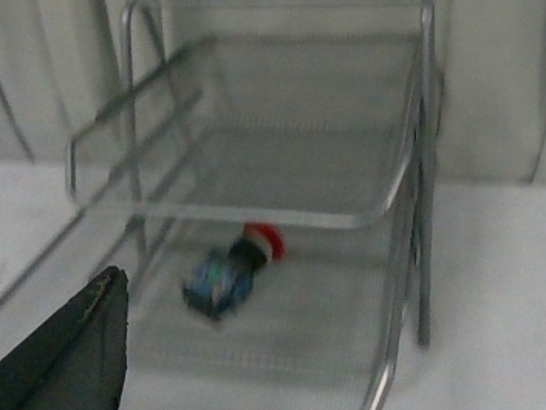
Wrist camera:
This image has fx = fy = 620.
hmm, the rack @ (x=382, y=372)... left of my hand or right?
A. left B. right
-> B
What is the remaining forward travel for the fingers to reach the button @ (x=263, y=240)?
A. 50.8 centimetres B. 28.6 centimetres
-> B
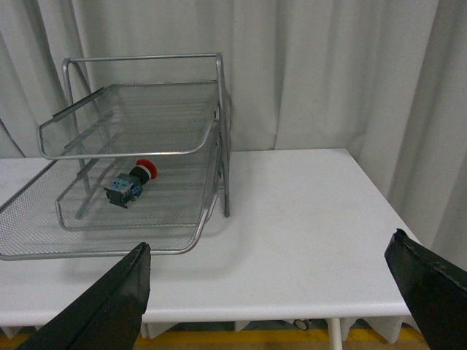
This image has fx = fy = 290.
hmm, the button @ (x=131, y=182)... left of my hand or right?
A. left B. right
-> A
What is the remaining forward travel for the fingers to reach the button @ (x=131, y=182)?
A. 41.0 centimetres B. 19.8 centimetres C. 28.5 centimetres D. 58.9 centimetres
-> C
